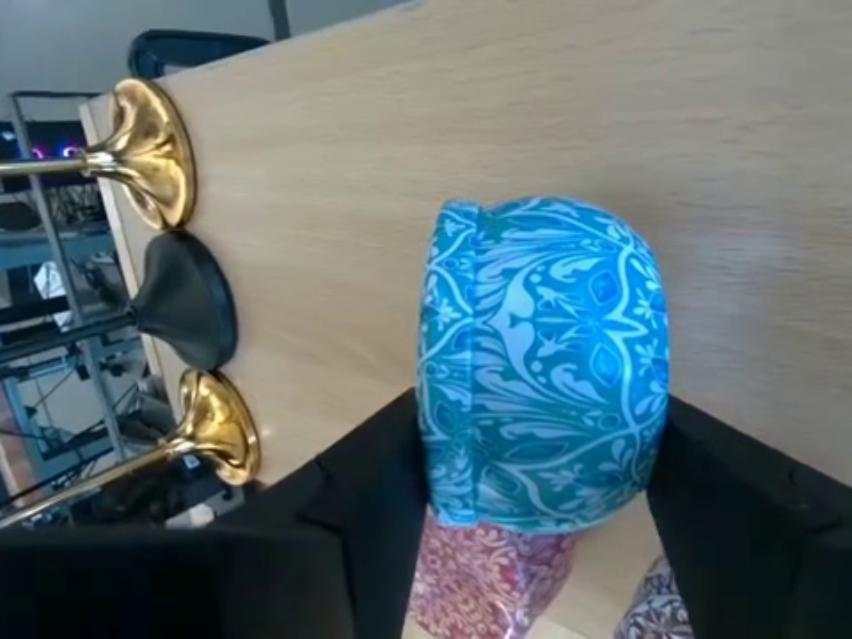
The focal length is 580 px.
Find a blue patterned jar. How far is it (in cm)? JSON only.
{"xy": [544, 355], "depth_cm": 8.5}
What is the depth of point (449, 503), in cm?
9.0
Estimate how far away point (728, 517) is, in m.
0.073
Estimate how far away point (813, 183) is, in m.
0.111
